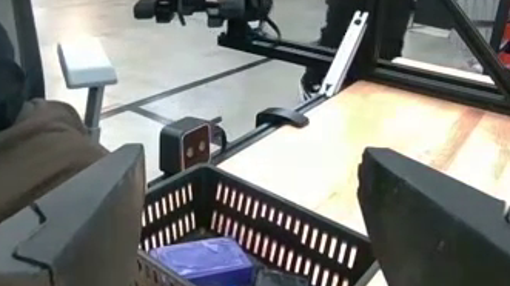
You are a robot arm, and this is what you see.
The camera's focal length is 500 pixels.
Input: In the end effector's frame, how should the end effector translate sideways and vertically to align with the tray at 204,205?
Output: 0.8 cm to the left; 17.3 cm down
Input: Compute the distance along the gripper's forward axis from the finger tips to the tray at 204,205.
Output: approximately 23.3 cm
